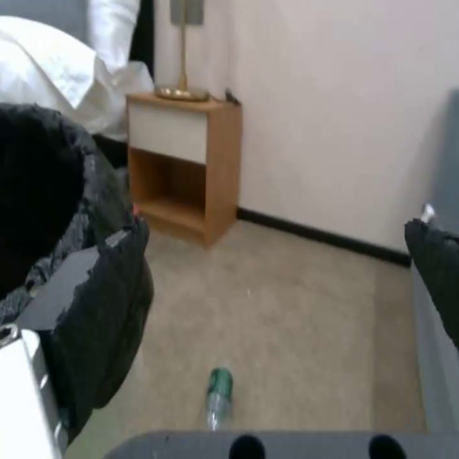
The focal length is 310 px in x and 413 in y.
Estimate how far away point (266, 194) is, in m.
1.515
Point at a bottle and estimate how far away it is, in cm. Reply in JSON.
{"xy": [222, 380], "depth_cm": 70.3}
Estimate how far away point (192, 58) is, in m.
1.506
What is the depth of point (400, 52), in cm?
117.8
